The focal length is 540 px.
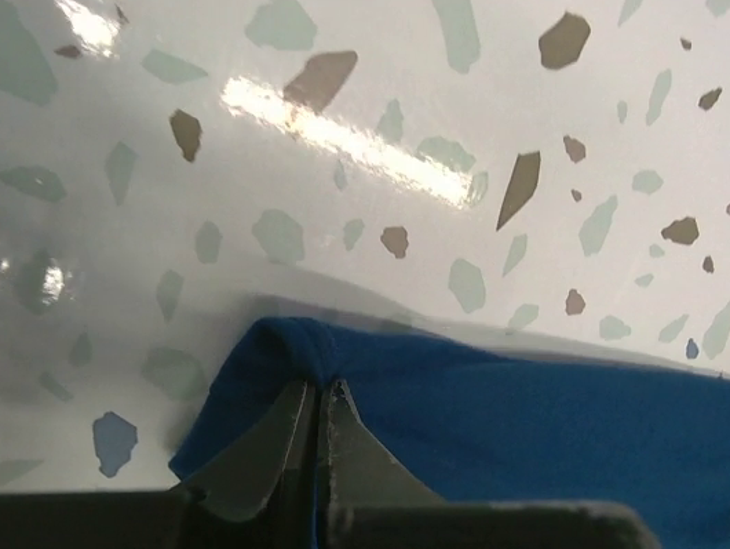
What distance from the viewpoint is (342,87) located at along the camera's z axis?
14.8 cm

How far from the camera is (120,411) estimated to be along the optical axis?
15.2 centimetres

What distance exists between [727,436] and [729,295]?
72 millimetres

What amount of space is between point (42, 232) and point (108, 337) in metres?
0.032

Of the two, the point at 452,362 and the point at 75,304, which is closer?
the point at 75,304

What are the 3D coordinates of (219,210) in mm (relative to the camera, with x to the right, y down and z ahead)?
(-40, -17, 146)

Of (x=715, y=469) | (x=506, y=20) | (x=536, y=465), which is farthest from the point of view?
(x=715, y=469)

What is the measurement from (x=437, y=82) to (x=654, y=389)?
16.1cm

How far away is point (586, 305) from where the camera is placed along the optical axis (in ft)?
0.663

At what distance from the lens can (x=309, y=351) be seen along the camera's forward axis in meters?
0.150

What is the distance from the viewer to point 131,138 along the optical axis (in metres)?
0.133

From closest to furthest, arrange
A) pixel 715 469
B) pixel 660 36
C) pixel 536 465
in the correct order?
pixel 660 36, pixel 536 465, pixel 715 469

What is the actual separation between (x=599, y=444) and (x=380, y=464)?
173 millimetres

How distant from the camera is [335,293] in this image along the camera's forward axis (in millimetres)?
165

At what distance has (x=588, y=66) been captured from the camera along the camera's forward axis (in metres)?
0.173

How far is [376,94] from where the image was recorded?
15.2 cm

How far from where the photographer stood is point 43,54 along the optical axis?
0.401ft

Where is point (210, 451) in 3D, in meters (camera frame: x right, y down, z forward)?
(-0.047, 0.053, 0.158)

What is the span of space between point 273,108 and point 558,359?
0.455 ft

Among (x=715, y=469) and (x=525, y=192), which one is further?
(x=715, y=469)

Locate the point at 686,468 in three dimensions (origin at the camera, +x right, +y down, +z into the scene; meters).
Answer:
(0.149, 0.090, 0.247)

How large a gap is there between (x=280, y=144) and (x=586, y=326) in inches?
5.27

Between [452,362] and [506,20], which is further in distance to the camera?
[452,362]
